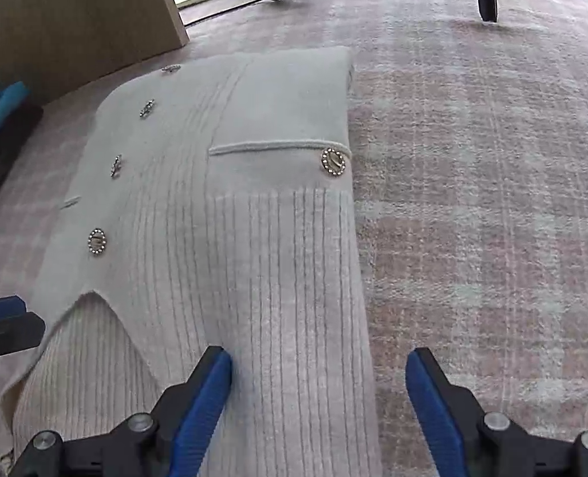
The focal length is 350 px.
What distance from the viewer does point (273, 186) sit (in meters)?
0.128

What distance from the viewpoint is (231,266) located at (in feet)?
0.397

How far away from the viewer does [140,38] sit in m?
0.328

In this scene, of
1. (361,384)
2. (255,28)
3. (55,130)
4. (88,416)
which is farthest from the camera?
(55,130)

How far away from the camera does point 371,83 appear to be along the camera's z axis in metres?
0.212

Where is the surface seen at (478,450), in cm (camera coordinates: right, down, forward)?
(4.2, 4.9, 6.2)

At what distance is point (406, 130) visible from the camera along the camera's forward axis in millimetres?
185

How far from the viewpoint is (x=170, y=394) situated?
82mm

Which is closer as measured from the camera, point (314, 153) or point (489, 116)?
point (314, 153)

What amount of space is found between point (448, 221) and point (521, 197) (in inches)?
1.66

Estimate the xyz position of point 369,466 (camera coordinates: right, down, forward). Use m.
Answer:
(0.022, 0.069, 0.090)

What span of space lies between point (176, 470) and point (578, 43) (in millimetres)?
357

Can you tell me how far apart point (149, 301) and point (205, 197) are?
45mm

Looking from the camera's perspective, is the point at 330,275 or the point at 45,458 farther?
the point at 330,275

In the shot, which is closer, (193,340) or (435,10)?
(193,340)

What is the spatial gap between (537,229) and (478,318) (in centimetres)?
5.4

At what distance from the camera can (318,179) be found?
0.127 meters

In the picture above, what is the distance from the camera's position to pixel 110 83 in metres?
0.357

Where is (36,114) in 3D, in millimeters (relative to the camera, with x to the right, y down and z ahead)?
(-400, -198, 415)

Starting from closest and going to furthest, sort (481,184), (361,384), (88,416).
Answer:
(361,384), (88,416), (481,184)

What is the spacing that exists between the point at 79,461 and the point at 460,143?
0.206 m

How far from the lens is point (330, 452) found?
0.092 metres
